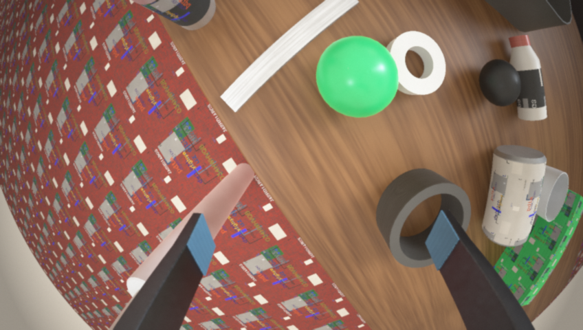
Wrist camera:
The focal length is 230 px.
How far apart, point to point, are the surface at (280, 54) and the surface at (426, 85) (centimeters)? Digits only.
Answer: 14.0
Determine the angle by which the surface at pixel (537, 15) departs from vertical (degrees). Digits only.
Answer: 0
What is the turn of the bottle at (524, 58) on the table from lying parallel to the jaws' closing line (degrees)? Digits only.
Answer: 73
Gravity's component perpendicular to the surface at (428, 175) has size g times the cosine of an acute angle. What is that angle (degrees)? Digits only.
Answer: 90
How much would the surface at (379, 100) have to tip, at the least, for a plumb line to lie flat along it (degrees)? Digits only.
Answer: 47
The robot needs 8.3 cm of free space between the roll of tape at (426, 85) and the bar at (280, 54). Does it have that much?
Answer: no
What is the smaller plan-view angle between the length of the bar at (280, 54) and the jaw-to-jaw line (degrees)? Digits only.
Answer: 42
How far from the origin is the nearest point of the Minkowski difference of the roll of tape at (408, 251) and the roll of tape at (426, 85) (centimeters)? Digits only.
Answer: 7.8
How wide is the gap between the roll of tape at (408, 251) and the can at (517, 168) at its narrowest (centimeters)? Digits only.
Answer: 5.2
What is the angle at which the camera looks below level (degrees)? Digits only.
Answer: 74
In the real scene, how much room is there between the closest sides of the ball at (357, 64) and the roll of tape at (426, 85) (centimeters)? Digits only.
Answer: 0.7
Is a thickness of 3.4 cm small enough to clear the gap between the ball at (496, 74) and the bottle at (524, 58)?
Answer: no
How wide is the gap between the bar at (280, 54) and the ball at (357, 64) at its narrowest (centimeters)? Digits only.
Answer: 2.5
